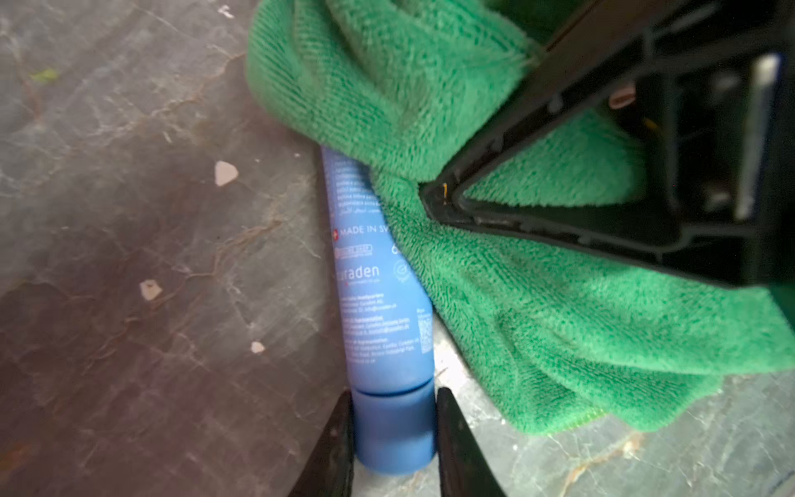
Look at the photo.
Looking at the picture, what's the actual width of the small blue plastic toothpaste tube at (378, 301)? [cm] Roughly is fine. 3 centimeters
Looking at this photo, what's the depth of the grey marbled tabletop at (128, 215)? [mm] 104 millimeters
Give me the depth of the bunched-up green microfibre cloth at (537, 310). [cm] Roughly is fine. 9 centimeters
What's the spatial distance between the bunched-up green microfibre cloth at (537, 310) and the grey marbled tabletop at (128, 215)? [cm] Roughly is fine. 15 centimeters
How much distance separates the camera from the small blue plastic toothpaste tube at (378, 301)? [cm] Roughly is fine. 8 centimeters
